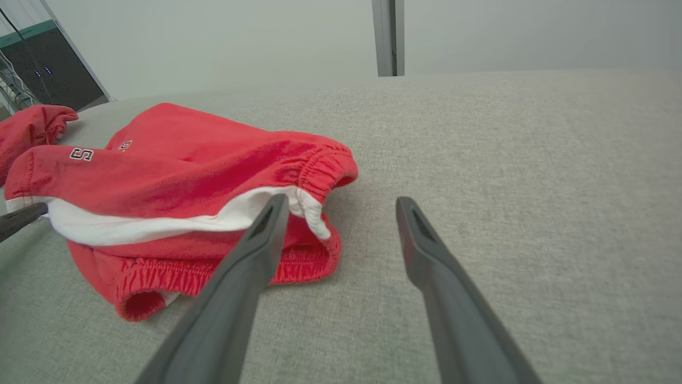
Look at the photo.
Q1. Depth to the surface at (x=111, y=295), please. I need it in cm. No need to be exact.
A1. Roughly 16 cm from the viewpoint.

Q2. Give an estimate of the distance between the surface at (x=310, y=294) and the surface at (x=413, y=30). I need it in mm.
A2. Close to 601 mm.

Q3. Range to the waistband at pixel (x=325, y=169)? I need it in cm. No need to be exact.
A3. Roughly 13 cm from the viewpoint.

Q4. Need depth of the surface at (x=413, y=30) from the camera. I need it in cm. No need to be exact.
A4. That's 57 cm.

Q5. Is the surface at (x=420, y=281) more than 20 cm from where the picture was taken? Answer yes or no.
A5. No.

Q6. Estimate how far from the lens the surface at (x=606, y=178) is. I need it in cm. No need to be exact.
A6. About 17 cm.

